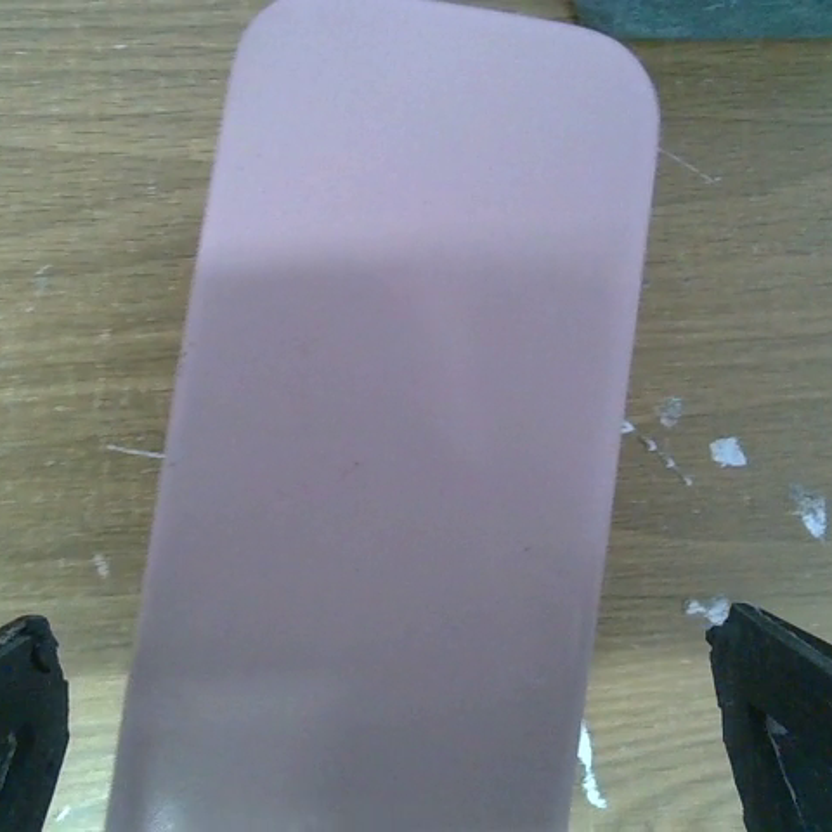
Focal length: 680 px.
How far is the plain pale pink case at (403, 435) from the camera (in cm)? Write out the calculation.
True size ≈ 6.7 cm
Endpoints: (172, 402), (616, 466)
Apparent size = √((616 − 172)² + (466 − 402)²) = 449 px
Distance from the camera = focal length × true size ÷ apparent size = 680 × 6.7 ÷ 449 = 10.1 cm
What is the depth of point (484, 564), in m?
0.10
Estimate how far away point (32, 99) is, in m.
0.13
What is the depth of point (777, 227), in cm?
13.6
